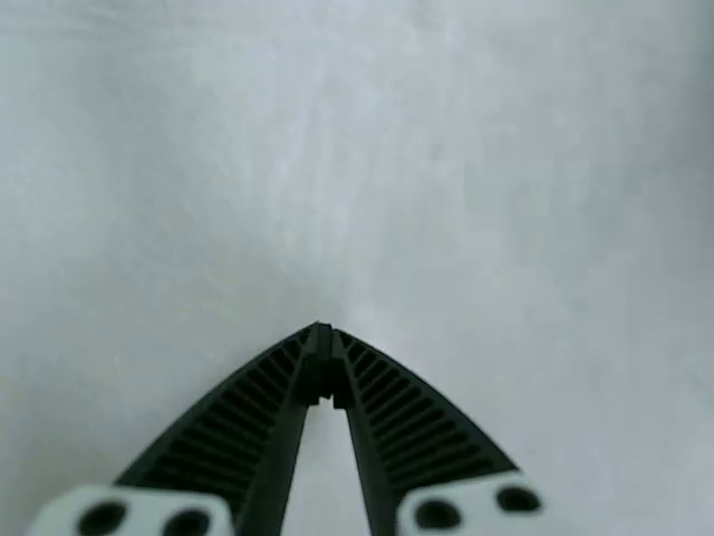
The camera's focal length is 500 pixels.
Q1. Find the depth of the surface at (x=380, y=450). (in cm)
A1. 8.8 cm

Q2. From where this photo was taken, how far away is the surface at (x=351, y=49) (cm)?
A2. 15.7 cm

Q3. Camera distance of the surface at (x=58, y=459) (cm)?
A3. 16.5 cm

Q4. How far is the surface at (x=198, y=217) to the surface at (x=204, y=314) (cm)?
A4. 3.1 cm

Q5. Given 30 cm, is the surface at (x=204, y=314) nearer the camera than that? Write 1 for yes and 0 for no.
A5. 1

Q6. Tell me the distance from the camera to the surface at (x=93, y=419). (in cm)
A6. 16.4 cm

Q7. camera to the surface at (x=384, y=257) distance pls
(in cm)
A7. 15.6 cm

